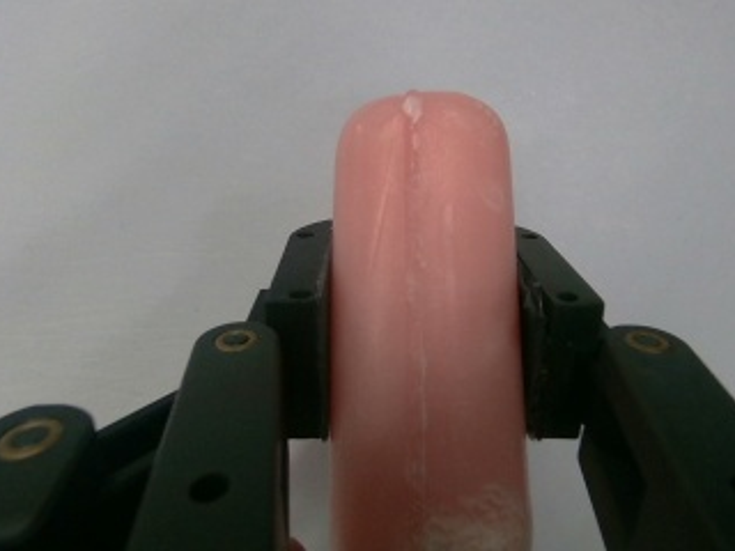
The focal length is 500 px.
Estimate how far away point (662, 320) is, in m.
0.132
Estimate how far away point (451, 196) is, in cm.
7.9
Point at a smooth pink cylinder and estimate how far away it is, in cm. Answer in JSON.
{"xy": [426, 384], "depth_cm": 7.5}
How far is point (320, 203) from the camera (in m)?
0.133
